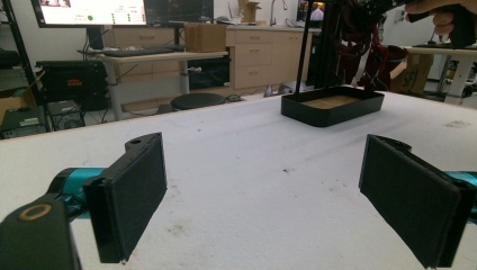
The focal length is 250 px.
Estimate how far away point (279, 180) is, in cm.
26.3
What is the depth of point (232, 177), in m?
0.27
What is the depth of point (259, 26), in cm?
232.0
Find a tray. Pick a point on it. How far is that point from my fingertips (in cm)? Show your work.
Where the fingertips would meet: at (259, 151), depth ≈ 11.4 cm
Tray: at (312, 111), depth ≈ 42.1 cm
Ahead = object depth − fingertip depth = 42.1 − 11.4 = 30.7 cm
Right of the fingertips ≈ 11.7 cm
Down from the fingertips ≈ -4.8 cm
Distance = √(ahead² + right² + down²) = √(30.7² + 11.7² + (-4.8)²) = 33.2 cm
